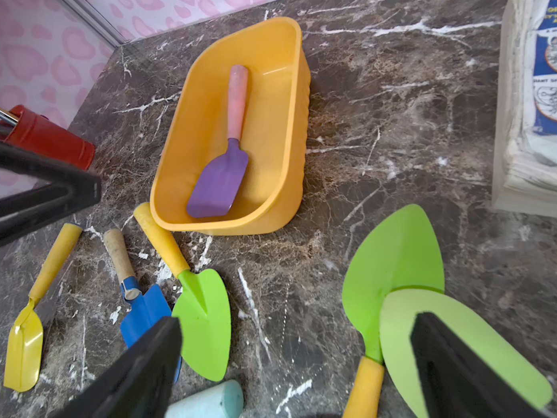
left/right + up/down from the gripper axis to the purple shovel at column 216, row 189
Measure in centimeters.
left 9.0, down 6.2

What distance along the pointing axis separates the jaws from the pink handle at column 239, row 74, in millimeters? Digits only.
318

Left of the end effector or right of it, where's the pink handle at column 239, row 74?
left

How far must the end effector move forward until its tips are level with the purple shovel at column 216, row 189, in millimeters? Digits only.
211

